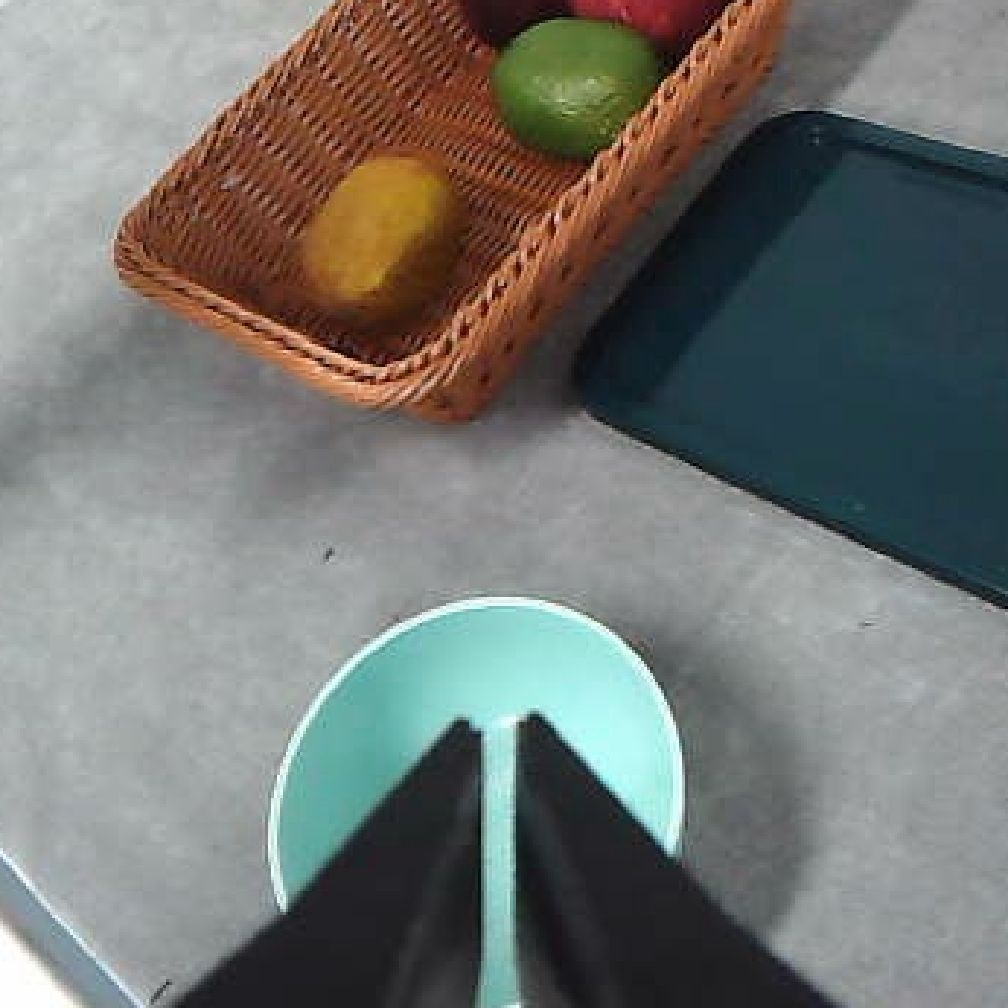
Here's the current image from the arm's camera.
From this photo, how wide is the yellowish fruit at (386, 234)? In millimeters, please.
Approx. 72 millimeters

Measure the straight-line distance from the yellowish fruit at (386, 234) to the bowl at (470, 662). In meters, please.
Approx. 0.181 meters

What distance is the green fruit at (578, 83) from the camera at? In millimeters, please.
Approx. 509 millimeters

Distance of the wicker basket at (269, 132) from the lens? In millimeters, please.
Approx. 568 millimeters

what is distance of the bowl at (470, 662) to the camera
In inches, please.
Approx. 15.9 inches

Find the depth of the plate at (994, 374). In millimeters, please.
Approx. 441 millimeters

